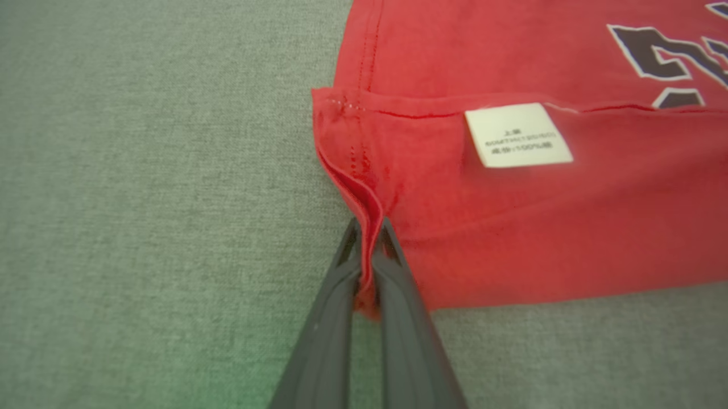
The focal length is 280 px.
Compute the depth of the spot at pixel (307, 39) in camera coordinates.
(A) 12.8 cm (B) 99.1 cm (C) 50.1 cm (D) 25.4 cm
A
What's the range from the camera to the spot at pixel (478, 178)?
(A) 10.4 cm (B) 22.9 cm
A
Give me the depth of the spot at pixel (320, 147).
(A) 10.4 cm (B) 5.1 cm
A
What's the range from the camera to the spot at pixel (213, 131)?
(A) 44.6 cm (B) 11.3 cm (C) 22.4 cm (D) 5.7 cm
B
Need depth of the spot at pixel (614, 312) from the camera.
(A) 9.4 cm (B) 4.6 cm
A
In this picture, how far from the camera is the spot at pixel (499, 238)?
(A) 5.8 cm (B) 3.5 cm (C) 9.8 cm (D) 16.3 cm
C
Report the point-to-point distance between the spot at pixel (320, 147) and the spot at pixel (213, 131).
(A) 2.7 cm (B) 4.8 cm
B
